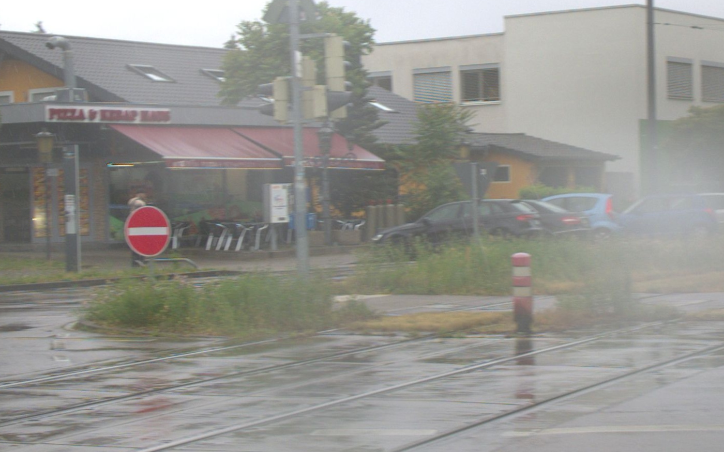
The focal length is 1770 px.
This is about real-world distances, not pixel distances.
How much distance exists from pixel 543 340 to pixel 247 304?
3.50 m

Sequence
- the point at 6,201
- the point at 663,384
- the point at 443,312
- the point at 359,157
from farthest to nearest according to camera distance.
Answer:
the point at 359,157 → the point at 6,201 → the point at 443,312 → the point at 663,384

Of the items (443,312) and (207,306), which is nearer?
(207,306)

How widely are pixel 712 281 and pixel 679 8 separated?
5179cm

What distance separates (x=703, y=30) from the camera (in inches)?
3108

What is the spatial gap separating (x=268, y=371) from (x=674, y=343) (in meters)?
4.76

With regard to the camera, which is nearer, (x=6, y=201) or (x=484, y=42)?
(x=6, y=201)

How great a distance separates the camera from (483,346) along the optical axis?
17.1m

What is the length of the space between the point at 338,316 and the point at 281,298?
100cm

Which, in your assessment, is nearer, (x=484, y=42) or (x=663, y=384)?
(x=663, y=384)

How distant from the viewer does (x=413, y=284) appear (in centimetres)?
2542

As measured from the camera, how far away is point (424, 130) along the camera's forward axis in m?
55.1

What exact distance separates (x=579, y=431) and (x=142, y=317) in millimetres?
9650

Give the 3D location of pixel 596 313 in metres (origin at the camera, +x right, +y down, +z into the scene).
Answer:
(2.60, 0.96, 19.78)

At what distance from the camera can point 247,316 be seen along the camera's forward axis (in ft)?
62.4

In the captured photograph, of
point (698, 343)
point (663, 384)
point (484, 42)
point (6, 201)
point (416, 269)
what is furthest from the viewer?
point (484, 42)

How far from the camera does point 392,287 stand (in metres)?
25.6

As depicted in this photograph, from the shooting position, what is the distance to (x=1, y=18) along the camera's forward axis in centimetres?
3938

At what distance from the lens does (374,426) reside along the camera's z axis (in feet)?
36.7

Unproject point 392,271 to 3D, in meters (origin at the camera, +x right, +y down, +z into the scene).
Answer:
(0.43, 0.66, 25.69)

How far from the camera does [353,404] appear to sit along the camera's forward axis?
41.3ft

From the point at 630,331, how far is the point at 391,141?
35076 millimetres

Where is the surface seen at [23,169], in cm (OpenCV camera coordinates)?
(-1081, -179, 5620)
